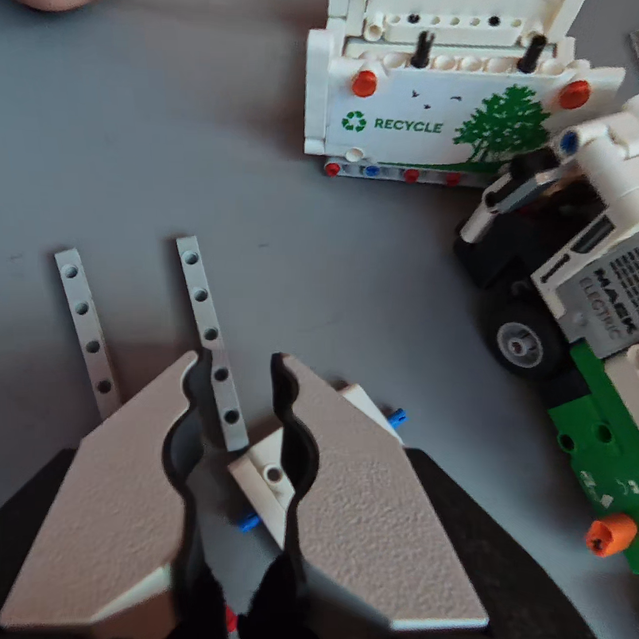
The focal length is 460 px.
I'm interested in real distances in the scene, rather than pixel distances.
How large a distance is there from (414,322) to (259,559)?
0.107 m

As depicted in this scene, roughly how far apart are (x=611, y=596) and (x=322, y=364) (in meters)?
0.126

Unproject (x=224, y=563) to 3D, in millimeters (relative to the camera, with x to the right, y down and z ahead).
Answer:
(-33, 83, 142)

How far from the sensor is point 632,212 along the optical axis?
130mm

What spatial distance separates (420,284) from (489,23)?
0.117 metres

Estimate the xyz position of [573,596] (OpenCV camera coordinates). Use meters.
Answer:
(0.085, 0.095, 0.157)

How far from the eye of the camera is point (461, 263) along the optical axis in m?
0.207

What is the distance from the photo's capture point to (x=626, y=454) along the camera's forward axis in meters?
0.145

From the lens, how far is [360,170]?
213 mm

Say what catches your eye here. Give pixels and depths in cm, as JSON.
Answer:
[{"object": "grey table", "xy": [30, 164], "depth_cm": 19.5}]

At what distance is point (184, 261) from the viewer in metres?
0.181

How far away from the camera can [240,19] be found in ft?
0.806

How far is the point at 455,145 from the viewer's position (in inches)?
7.77

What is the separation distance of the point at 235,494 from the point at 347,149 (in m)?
0.141

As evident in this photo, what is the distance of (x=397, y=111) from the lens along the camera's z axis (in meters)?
0.186
